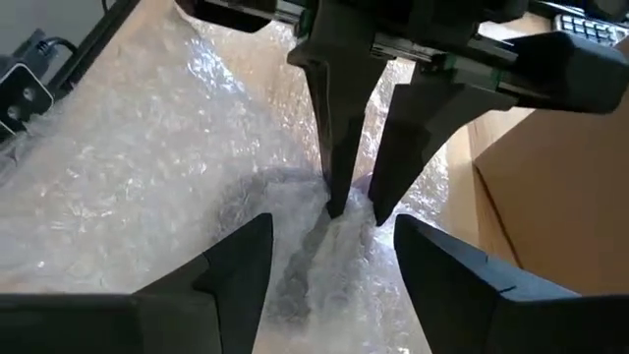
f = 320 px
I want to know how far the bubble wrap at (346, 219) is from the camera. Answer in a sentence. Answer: Its depth is about 15.1 cm.
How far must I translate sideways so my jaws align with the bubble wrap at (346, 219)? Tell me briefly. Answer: Maybe 0.5 cm right.
